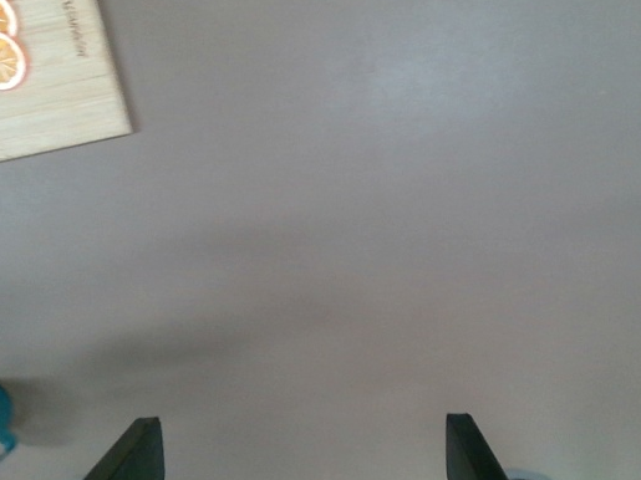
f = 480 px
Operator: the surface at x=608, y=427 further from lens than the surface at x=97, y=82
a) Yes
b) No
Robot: a
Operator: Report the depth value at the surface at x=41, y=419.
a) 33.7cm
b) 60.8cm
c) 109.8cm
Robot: b
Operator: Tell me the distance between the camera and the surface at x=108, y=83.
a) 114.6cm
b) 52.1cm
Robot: b
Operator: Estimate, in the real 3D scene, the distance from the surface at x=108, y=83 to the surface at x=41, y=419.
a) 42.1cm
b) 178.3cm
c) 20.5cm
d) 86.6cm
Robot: a
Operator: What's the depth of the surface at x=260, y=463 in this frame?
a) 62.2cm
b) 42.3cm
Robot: a
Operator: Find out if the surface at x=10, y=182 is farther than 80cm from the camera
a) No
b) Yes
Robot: a
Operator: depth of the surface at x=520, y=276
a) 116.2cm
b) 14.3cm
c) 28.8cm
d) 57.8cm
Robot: d
